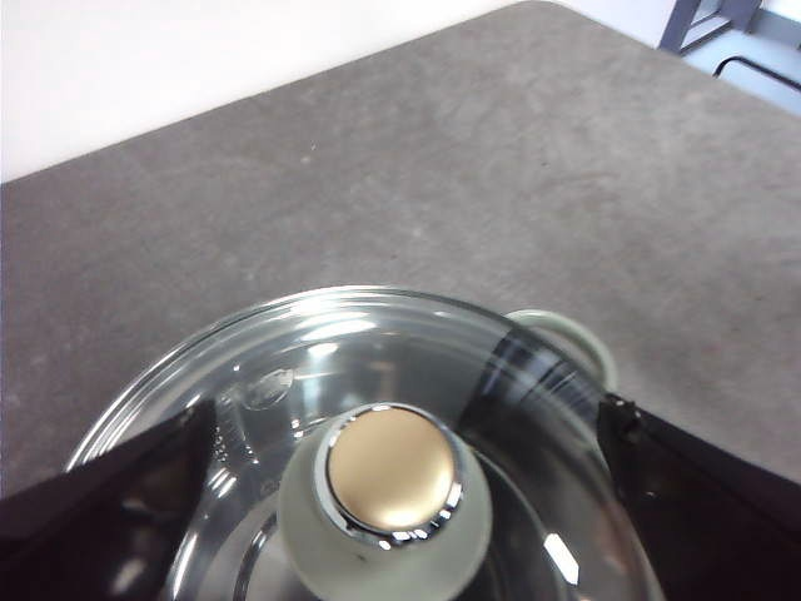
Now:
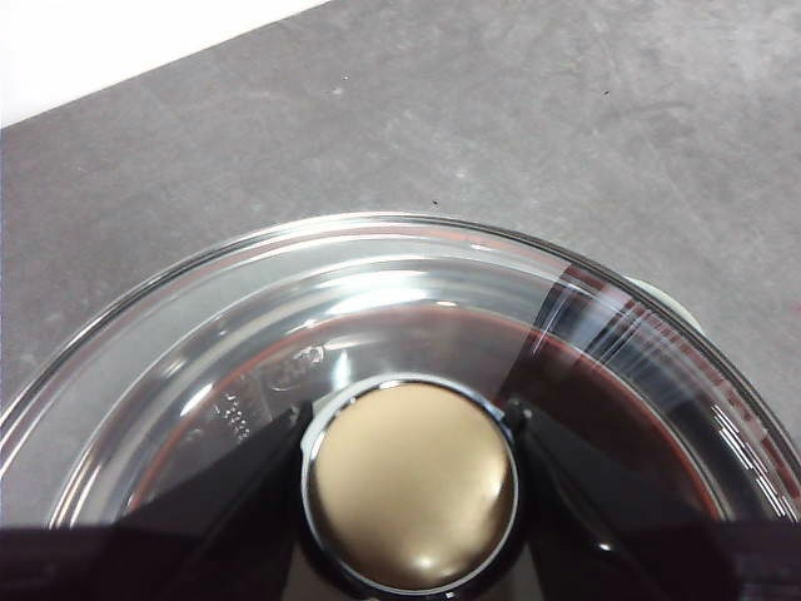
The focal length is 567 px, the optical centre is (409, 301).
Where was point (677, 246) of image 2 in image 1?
[606, 295]
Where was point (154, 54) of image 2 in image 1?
[136, 124]
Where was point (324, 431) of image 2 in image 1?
moved
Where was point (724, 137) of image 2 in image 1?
[644, 202]
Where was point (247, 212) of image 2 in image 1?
[221, 265]
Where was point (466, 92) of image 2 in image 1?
[421, 161]
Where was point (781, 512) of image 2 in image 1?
hidden
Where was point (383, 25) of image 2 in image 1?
[347, 103]
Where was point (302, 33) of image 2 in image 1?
[273, 107]
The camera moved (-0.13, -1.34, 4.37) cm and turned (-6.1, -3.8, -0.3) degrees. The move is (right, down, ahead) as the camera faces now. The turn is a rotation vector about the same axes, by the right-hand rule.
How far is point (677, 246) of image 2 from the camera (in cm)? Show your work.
Same point in image 1: (606, 295)
Lens distortion: small
With the camera's turn undone = (606, 295) rotated by (6.1, 3.8, 0.3) degrees = (651, 235)
Disparity in x = 651 − 677 = -26 px
Pixels from centre = 651 − 409 = 242 px
Depth = (focal length × move right − pixels from centre × move ahead) / disparity = (567 × (-0.13) − 242 × 4.37) / (-26) = (-73.71 − 1057.54) / (-26) = -1131.25 / (-26) = 43.5 cm
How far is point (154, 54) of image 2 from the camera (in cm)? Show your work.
Same point in image 1: (136, 124)
Lens distortion: small
With the camera's turn undone = (136, 124) rotated by (6.1, 3.8, 0.3) degrees = (172, 60)
Disparity in x = 172 − 154 = 18 px
Pixels from centre = 172 − 409 = -237 px
Depth = (focal length × move right − pixels from centre × move ahead) / disparity = (567 × (-0.13) − (-237) × 4.37) / 18 = (-73.71 − (-1035.69)) / 18 = 961.98 / 18 = 53.4 cm
